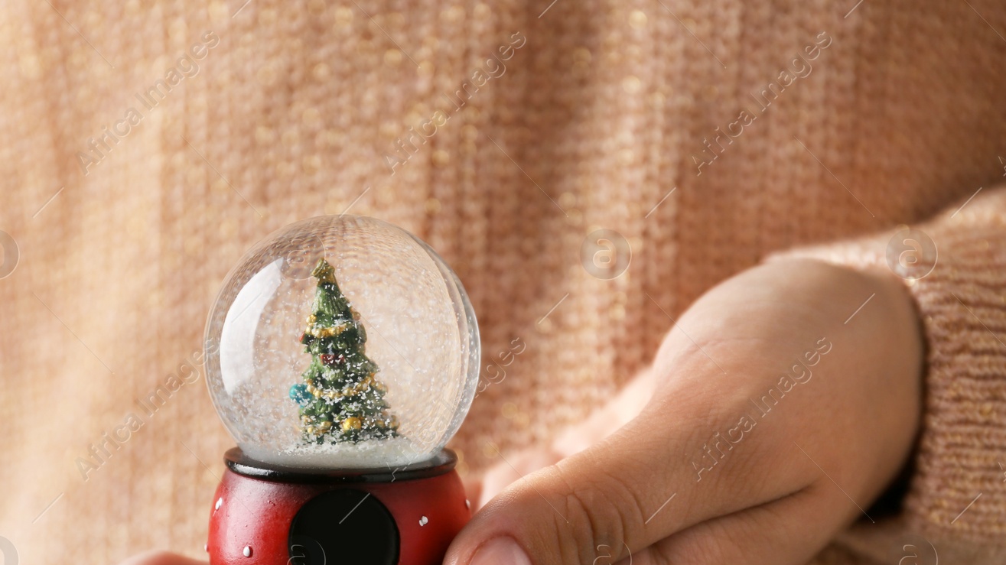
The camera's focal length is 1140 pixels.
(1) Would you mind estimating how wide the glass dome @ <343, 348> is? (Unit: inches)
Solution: 1.8 in.
